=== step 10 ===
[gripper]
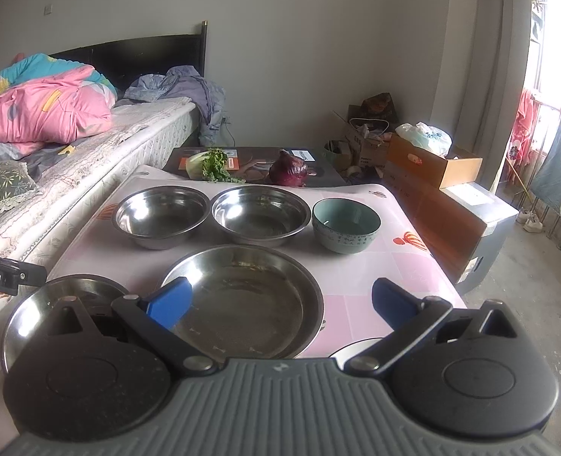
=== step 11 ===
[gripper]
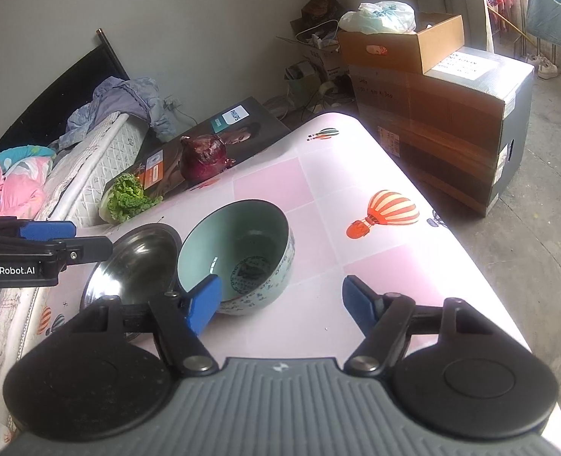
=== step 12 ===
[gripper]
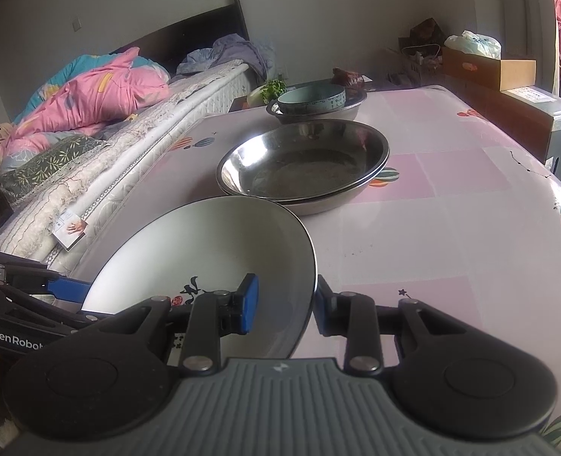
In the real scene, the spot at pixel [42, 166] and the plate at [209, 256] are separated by 547 millimetres, point to point.
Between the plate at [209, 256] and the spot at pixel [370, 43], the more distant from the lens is the spot at pixel [370, 43].
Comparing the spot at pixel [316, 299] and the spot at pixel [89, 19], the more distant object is the spot at pixel [89, 19].
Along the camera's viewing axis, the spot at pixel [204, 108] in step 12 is 953 millimetres out.
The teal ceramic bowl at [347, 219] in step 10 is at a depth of 489 millimetres.
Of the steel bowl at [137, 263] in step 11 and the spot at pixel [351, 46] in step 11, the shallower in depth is the steel bowl at [137, 263] in step 11.
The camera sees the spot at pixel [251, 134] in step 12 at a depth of 486 millimetres.
